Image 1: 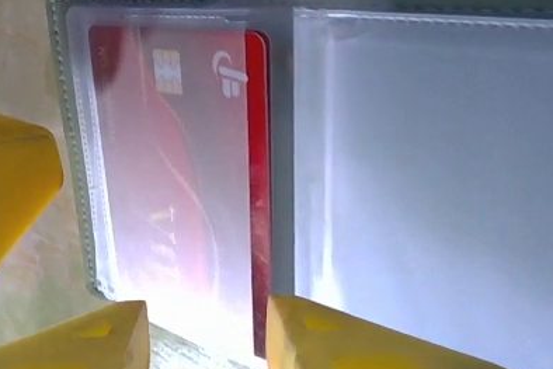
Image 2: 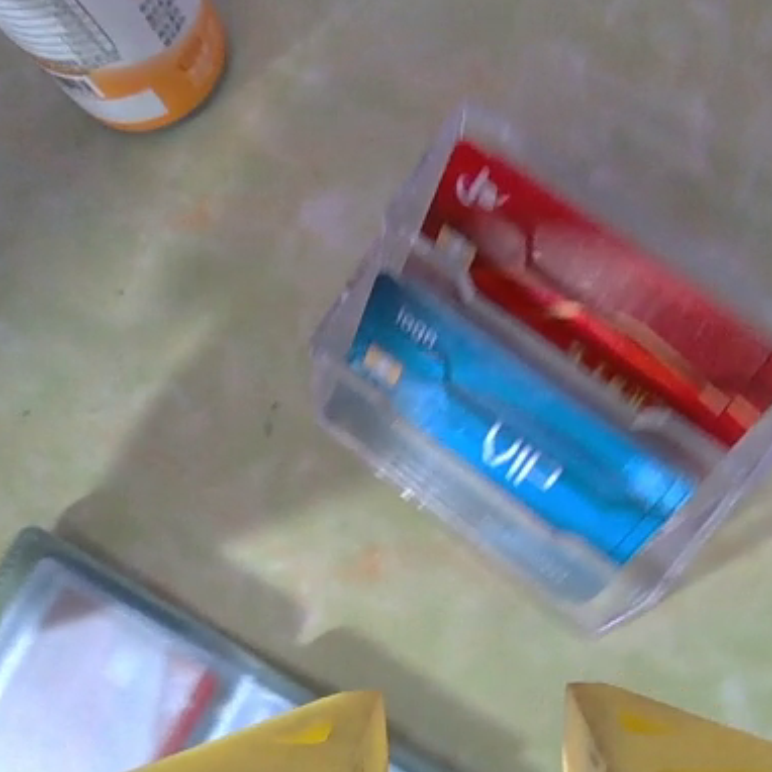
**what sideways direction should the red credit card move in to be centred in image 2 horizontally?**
left

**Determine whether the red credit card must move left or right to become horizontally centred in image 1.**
right

